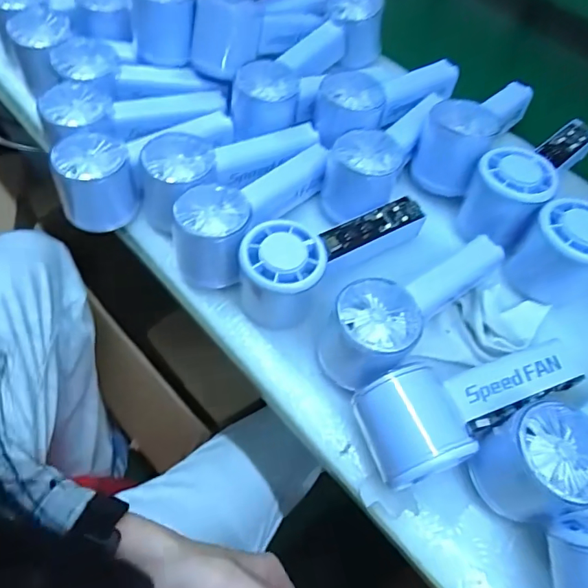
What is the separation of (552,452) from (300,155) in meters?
0.275

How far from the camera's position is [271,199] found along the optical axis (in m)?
0.363

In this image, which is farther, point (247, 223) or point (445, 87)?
point (445, 87)

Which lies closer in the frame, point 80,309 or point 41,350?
point 41,350

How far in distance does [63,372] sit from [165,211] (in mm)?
341

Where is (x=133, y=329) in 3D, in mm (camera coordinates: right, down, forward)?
(-232, 52, 683)

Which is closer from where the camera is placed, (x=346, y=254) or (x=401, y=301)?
(x=401, y=301)

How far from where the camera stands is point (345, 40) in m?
0.443

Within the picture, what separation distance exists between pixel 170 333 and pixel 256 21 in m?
0.425

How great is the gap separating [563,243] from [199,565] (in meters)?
0.311

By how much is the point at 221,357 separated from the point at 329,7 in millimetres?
492

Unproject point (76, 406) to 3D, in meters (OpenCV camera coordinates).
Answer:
(-0.290, 0.150, 0.630)

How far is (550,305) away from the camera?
1.161 feet

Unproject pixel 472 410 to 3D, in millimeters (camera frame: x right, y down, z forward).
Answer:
(108, 71, 286)

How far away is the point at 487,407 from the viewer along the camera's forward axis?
0.288 m

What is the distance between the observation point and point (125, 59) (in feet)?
1.406

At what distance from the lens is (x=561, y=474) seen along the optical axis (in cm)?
24.9

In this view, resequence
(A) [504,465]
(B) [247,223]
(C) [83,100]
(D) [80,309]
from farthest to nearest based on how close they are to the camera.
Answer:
(D) [80,309]
(C) [83,100]
(B) [247,223]
(A) [504,465]

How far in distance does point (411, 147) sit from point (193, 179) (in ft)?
0.611

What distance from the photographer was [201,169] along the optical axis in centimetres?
35.1

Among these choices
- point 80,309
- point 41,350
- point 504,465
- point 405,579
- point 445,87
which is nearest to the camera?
point 504,465

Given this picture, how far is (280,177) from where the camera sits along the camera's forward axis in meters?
0.372

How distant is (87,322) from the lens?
65.0 centimetres
